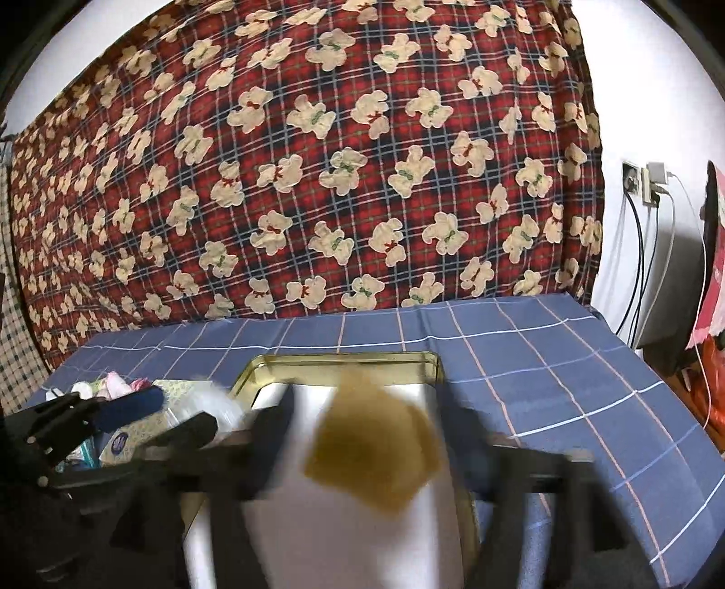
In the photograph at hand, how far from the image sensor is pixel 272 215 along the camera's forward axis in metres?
0.40

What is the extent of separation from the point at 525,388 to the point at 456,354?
0.338 feet

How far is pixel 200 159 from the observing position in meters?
0.34

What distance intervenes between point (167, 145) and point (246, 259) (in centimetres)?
26.3

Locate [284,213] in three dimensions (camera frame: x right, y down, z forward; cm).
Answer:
(-12.6, -15.4, 40.2)

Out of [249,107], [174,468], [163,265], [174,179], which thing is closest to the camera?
[174,468]

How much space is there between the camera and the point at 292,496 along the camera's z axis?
181 millimetres

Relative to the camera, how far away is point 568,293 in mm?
450

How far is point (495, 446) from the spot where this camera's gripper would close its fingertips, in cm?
7.0

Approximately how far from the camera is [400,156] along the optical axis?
37.6 centimetres

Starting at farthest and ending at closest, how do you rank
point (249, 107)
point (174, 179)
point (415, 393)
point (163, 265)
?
point (163, 265) > point (174, 179) > point (249, 107) > point (415, 393)

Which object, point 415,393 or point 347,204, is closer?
point 415,393

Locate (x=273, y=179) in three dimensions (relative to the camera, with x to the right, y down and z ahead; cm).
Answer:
(-14.0, -20.3, 37.3)

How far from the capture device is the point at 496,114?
12.86 inches

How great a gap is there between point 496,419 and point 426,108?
0.43 metres

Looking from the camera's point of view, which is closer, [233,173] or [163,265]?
[233,173]

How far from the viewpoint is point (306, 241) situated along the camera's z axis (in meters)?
0.43

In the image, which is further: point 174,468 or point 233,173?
point 233,173

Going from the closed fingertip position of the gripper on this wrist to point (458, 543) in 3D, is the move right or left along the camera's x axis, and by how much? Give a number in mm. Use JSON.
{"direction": "right", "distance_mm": 61}

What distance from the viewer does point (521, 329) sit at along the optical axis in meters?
0.38

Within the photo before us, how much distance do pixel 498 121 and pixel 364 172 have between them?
241 mm

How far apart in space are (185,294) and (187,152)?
266mm

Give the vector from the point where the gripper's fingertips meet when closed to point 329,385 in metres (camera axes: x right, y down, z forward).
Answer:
(-0.041, 0.044, 0.167)

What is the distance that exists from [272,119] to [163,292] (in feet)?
1.25

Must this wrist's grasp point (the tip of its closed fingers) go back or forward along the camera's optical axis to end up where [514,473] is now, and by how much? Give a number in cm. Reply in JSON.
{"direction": "back", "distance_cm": 7.1}

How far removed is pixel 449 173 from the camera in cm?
38.5

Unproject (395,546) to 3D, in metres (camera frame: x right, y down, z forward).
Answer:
(0.020, 0.158, 0.138)
